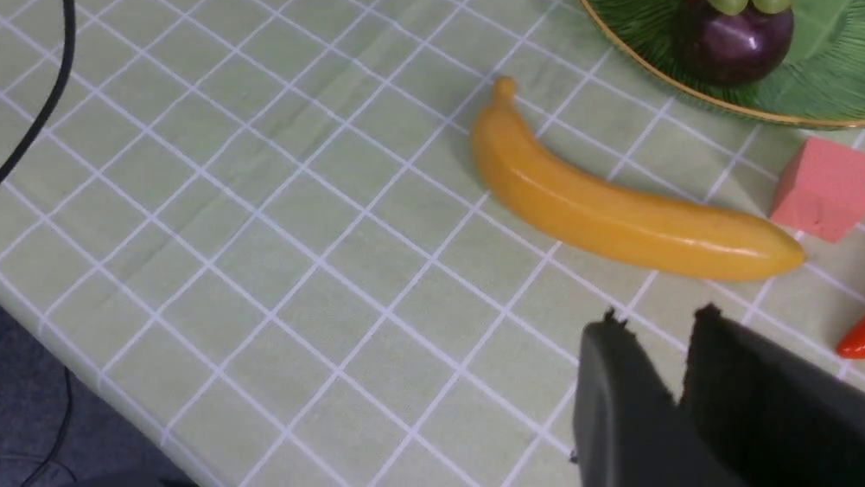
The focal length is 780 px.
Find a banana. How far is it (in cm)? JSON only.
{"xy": [658, 233], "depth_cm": 39.7}
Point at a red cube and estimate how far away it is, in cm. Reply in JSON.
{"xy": [828, 178], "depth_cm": 40.2}
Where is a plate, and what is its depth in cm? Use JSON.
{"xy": [823, 92], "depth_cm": 47.1}
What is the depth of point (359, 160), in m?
0.466
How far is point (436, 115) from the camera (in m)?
0.479
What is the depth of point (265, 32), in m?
0.521
